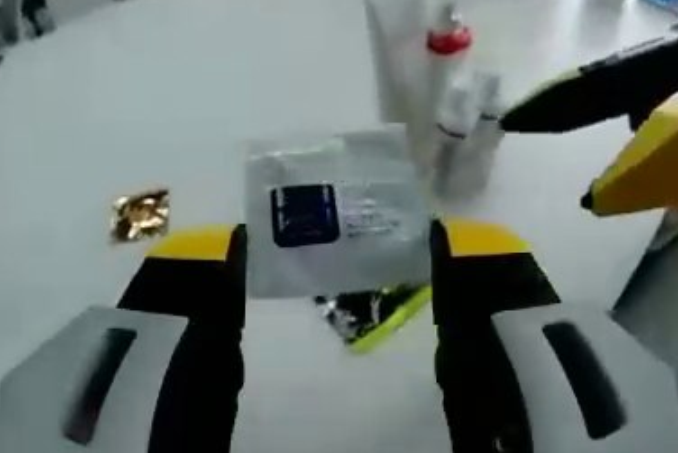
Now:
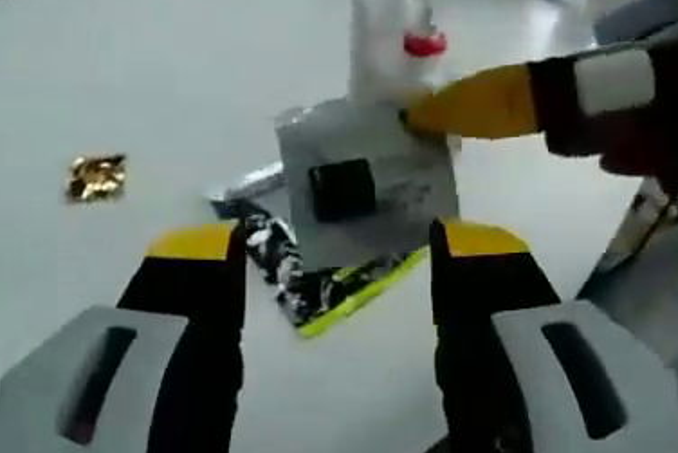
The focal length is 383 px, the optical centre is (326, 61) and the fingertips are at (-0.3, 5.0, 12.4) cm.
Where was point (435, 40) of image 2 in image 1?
[459, 35]
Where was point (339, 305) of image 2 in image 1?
[389, 318]
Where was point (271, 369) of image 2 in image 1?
[319, 382]
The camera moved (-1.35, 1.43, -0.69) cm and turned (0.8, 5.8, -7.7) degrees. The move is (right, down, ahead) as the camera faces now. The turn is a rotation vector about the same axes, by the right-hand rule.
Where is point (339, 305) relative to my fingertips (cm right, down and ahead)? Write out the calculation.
Match in image 1: (389, 318)
Lens distortion: too large to triangulate
Estimated depth: about 23.3 cm
Right of the camera: about 1.0 cm
Down from the camera: about 17.5 cm
From the fingertips = (right, down, depth) - fingertips = (1.0, 17.5, 23.3) - (-0.3, 5.0, 12.4) = (1.3, 12.5, 10.9) cm
Between the fingers? no
